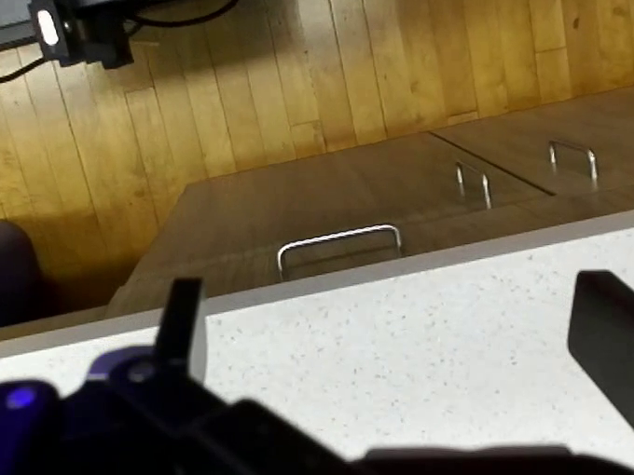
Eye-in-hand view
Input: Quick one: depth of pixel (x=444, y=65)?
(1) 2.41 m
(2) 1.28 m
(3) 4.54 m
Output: (2) 1.28 m
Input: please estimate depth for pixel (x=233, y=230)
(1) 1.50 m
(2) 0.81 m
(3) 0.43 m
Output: (2) 0.81 m
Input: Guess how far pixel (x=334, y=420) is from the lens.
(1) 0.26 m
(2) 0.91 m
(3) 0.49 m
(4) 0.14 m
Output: (3) 0.49 m
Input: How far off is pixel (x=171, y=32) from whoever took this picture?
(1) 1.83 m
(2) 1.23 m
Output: (2) 1.23 m
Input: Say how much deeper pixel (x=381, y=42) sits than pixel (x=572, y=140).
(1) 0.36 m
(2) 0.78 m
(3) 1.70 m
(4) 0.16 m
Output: (1) 0.36 m
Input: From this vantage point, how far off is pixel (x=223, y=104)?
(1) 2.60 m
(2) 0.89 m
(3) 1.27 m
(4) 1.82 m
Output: (3) 1.27 m
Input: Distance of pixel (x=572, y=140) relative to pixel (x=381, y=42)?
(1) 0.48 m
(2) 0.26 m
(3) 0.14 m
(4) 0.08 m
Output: (1) 0.48 m
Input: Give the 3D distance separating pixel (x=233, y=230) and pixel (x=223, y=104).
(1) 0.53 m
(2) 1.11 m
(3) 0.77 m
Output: (1) 0.53 m
